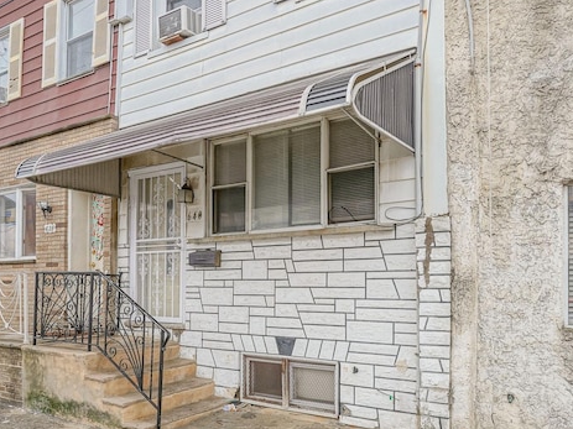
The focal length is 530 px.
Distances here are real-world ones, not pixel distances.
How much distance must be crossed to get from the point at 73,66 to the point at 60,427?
534 cm

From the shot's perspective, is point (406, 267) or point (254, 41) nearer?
point (406, 267)

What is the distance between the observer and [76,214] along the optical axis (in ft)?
23.5

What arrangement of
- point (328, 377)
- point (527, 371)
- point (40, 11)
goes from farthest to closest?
point (40, 11)
point (328, 377)
point (527, 371)

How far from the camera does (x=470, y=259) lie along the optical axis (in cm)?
443

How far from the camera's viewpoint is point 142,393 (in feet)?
16.2

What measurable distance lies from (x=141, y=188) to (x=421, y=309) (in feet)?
13.4

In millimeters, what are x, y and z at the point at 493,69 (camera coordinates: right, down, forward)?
(1708, -1200, 4525)

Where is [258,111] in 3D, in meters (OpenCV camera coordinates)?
(-0.23, -0.81, 4.19)

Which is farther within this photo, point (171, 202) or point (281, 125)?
point (171, 202)

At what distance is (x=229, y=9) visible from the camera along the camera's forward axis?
6.14 meters

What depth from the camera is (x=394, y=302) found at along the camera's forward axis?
15.7 ft

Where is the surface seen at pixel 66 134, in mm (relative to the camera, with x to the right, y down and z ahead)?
(-3207, -1172, 7505)

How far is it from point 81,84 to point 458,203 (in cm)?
566

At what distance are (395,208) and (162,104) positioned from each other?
343 centimetres

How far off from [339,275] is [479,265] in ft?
4.17

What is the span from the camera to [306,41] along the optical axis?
551 centimetres

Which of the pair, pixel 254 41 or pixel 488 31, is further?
pixel 254 41

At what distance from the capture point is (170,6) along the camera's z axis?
6950 mm

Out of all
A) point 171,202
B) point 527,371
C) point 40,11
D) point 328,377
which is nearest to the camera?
point 527,371

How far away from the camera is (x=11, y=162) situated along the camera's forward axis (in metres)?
8.24

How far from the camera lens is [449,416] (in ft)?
14.4

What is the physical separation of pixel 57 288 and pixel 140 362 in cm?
234
